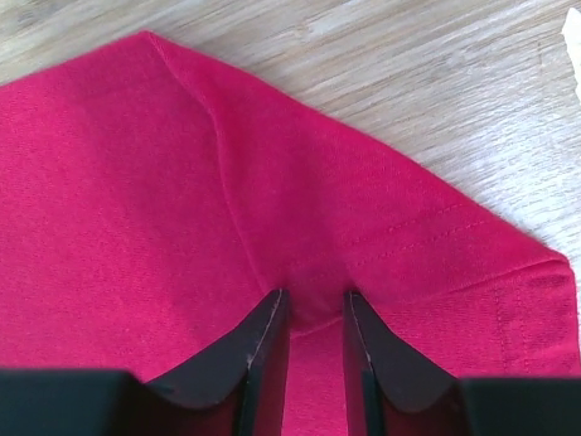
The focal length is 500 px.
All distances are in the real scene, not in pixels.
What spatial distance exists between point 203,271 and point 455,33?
0.101 m

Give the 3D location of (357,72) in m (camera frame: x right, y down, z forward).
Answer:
(0.019, -0.040, 0.139)

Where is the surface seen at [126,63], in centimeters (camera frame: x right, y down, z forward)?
(-4.6, -4.4, 14.6)

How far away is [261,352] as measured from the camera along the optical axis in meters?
0.095

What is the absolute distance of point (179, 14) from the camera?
142mm

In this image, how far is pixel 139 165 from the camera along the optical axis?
15.2 cm

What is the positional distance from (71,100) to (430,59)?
0.341ft

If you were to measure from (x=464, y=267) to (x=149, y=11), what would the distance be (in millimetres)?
115

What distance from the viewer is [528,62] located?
132 mm

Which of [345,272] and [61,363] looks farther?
[61,363]

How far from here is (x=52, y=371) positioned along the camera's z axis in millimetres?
36

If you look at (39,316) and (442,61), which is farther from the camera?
(39,316)

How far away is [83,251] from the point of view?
0.525 feet

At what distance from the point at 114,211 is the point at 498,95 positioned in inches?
4.65

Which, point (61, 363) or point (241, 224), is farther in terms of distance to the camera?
point (61, 363)

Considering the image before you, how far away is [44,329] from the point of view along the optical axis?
0.168 metres

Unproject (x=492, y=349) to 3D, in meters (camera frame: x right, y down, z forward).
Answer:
(0.063, 0.041, 0.148)

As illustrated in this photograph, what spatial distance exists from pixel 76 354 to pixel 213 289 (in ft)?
0.181

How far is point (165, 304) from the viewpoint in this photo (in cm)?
16.0

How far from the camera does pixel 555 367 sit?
0.146 metres

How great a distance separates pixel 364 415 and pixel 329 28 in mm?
103
